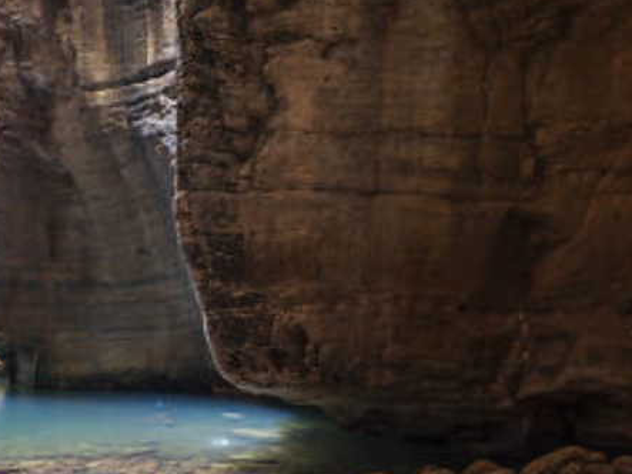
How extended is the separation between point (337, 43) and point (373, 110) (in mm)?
628

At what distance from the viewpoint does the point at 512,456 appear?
587 centimetres

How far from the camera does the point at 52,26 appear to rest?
1486cm

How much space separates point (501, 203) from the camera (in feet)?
18.0

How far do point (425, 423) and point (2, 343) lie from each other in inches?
556

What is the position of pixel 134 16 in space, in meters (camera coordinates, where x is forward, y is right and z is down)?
(14.47, -4.19, -4.83)

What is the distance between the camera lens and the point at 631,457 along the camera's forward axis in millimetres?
4790

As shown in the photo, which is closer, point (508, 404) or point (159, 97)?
point (508, 404)

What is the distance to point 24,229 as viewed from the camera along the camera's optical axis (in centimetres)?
1555

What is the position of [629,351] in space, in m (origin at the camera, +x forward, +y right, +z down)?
(5.12, 2.16, 0.88)

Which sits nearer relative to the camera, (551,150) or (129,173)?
(551,150)

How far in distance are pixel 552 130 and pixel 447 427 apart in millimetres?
2825

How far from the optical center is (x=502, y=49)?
5613 millimetres

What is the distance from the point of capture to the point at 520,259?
551 cm

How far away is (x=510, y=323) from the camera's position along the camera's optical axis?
547cm

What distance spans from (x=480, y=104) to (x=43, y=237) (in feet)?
43.5

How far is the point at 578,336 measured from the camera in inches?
208

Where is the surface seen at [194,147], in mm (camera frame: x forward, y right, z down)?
(5631, -1119, -756)

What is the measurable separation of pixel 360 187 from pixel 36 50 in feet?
40.3

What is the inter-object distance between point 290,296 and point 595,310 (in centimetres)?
227

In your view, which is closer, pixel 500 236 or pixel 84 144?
pixel 500 236
